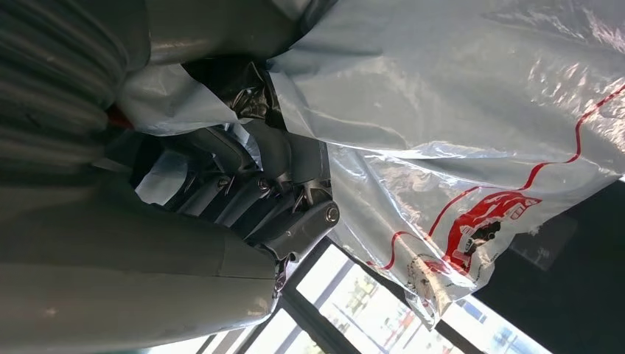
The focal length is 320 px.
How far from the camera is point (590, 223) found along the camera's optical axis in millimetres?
242

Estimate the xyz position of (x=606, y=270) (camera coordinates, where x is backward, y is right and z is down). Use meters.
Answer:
(-0.230, 0.215, 0.065)

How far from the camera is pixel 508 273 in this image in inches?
9.99

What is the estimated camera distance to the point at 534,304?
0.791 feet

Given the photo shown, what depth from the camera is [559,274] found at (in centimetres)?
24.1

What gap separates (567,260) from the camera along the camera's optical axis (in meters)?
0.241

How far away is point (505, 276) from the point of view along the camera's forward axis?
0.833 ft

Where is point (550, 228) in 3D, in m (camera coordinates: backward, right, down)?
(-0.252, 0.192, 0.038)

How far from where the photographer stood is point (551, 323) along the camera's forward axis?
0.765 ft

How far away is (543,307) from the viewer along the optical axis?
0.238m

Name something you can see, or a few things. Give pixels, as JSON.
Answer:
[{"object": "bag", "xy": [457, 133]}]
